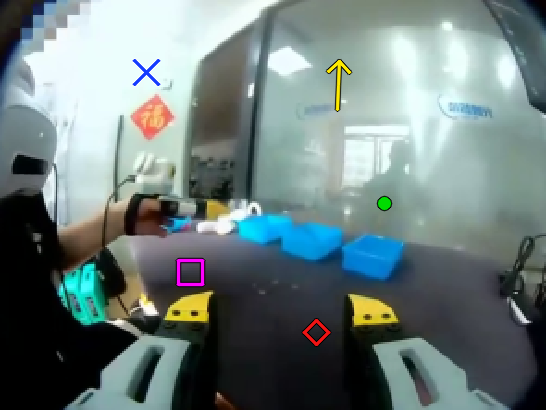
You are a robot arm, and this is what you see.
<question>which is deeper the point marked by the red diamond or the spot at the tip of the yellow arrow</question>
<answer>the spot at the tip of the yellow arrow</answer>
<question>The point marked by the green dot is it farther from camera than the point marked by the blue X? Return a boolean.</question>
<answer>false</answer>
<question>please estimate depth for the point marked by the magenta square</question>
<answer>366 millimetres</answer>
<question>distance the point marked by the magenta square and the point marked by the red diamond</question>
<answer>276 millimetres</answer>
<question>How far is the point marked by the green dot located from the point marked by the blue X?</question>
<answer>2154 millimetres</answer>
